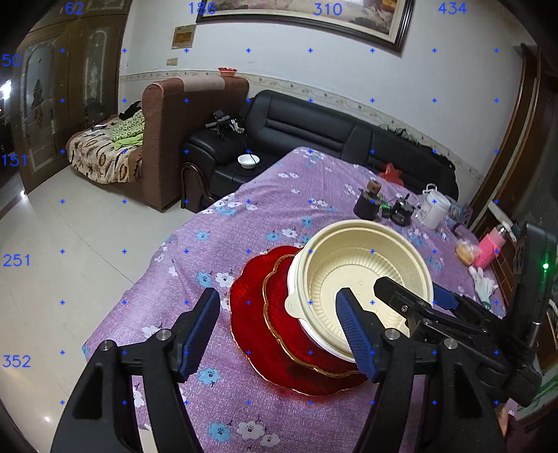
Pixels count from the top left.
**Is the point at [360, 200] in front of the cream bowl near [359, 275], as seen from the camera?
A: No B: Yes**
A

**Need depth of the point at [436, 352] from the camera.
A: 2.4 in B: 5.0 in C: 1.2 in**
A

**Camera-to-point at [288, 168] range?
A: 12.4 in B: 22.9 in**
B

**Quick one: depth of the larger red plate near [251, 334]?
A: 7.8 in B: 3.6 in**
A

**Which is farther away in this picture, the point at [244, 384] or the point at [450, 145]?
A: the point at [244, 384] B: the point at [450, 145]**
B

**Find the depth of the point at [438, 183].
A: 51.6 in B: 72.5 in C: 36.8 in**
A

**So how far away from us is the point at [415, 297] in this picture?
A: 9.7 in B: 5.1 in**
B

